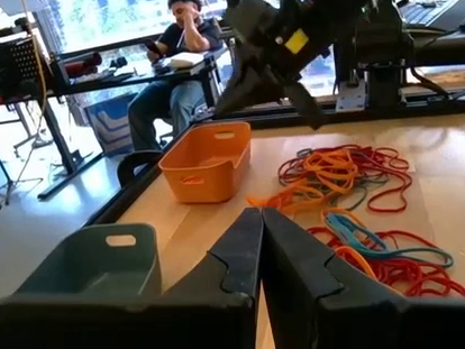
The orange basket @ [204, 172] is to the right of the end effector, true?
No
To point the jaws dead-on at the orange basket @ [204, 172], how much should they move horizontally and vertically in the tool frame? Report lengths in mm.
42 millimeters to the left, 117 millimeters down
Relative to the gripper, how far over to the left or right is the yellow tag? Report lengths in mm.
59 millimeters to the right
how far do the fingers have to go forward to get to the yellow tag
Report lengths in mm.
294 millimeters
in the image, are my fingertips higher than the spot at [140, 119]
No
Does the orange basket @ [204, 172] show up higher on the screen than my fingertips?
Yes
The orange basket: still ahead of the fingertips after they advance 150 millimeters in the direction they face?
Yes
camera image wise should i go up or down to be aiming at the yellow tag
Up
